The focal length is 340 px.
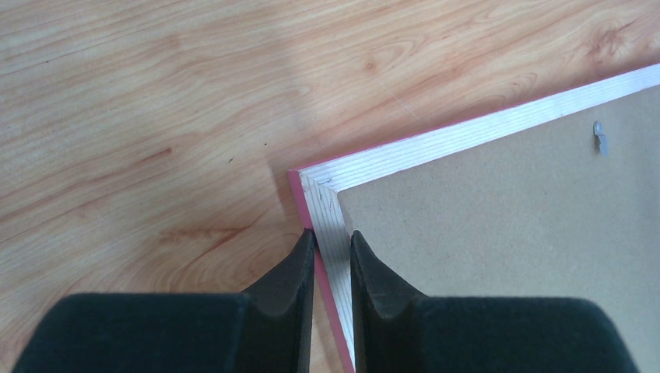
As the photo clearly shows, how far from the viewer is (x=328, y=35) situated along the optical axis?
0.16 m

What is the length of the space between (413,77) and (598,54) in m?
0.16

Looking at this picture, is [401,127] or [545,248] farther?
[545,248]

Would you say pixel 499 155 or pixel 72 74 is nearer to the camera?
pixel 72 74

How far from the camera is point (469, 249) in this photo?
18.7 centimetres

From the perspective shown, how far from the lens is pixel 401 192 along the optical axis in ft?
0.56

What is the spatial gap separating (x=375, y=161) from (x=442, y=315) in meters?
0.12

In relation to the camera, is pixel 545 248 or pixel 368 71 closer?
pixel 368 71

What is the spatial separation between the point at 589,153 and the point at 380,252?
16.3 cm

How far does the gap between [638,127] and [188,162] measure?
293 millimetres

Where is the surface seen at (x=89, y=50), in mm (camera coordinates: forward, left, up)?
(123, 91, 52)

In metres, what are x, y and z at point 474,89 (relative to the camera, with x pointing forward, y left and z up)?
(0.192, -0.080, 0.058)

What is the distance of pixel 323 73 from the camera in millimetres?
157

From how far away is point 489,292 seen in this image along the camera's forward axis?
193mm

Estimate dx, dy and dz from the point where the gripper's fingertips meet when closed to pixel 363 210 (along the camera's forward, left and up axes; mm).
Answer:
(14, -14, 8)

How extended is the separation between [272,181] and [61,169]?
0.258 feet

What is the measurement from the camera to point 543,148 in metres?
0.20

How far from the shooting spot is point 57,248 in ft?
0.40

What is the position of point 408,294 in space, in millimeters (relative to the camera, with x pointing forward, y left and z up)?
(78, -17, -24)

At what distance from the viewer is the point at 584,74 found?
0.23 metres

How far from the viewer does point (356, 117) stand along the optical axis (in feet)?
0.54

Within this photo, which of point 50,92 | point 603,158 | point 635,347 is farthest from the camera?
point 635,347

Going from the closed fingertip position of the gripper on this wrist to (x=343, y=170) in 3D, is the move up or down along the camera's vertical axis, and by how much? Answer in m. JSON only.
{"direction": "up", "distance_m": 0.027}

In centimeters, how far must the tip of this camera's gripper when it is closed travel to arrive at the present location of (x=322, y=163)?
3.1

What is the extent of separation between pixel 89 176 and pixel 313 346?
12.2 cm

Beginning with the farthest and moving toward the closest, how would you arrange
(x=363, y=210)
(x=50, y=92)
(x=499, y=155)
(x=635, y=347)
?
(x=635, y=347) > (x=499, y=155) > (x=363, y=210) > (x=50, y=92)

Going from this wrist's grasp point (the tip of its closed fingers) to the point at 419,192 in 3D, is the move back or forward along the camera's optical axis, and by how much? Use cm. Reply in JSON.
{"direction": "forward", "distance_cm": 2.5}
